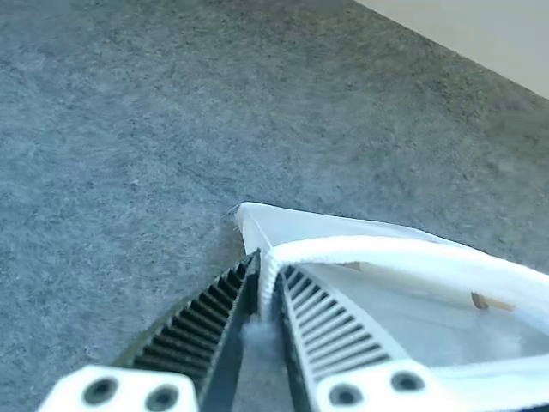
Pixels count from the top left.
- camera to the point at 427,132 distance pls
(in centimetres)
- 38.8 cm.
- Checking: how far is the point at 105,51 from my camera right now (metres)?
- 0.368 m.
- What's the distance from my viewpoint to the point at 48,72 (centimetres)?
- 34.7 cm.
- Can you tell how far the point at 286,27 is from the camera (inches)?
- 16.6 in.
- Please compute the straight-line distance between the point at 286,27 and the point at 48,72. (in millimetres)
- 238 mm.
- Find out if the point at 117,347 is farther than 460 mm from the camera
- No.
